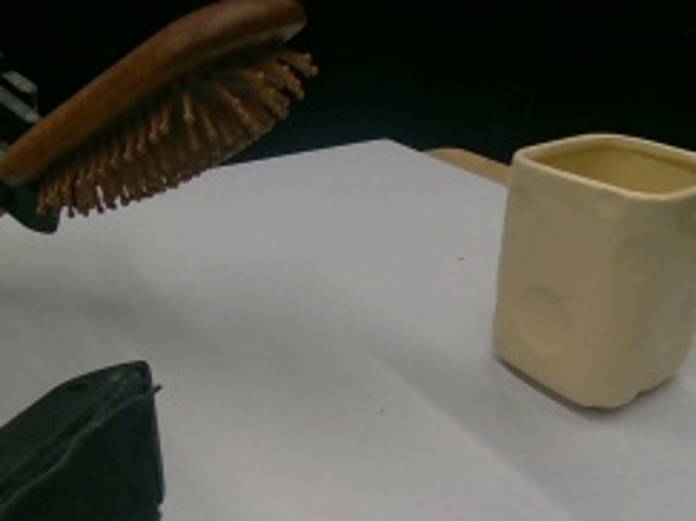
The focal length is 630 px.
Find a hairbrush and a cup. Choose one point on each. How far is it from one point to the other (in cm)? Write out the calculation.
Hairbrush: at (147, 98), depth ≈ 21.9 cm
Cup: at (611, 264), depth ≈ 25.4 cm
Offset across the image ≈ 18.4 cm
Depth offset = 25.4 − 21.9 = 3.5 cm
Distance = √(offset across the image² + depth offset²) = √(18.4² + 3.5²) = 18.7 cm
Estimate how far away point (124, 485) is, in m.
0.078
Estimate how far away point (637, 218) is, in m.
0.240
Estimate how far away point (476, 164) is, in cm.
70.3
